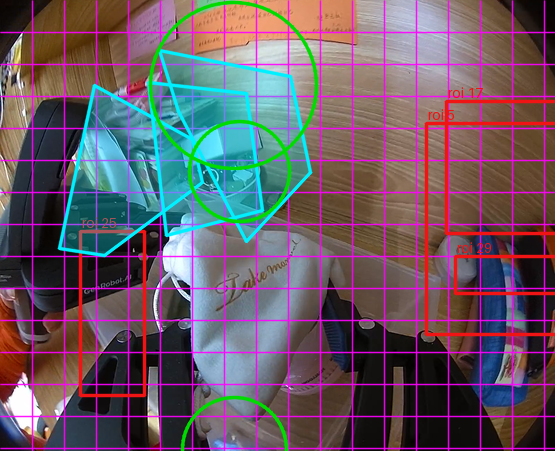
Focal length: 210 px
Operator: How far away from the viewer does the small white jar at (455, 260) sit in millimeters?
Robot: 178 millimetres
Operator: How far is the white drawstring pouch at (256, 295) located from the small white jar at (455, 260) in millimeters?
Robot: 233 millimetres
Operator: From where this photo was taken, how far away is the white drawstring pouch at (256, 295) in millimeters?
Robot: 87 millimetres
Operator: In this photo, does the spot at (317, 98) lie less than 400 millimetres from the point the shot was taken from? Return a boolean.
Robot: true
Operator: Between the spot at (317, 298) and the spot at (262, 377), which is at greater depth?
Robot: the spot at (317, 298)
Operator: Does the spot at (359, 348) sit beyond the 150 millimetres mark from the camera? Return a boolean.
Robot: false
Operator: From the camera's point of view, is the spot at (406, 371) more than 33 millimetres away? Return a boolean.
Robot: true
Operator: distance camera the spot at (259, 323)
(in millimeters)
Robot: 78 millimetres
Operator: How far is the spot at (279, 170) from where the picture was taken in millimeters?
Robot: 279 millimetres
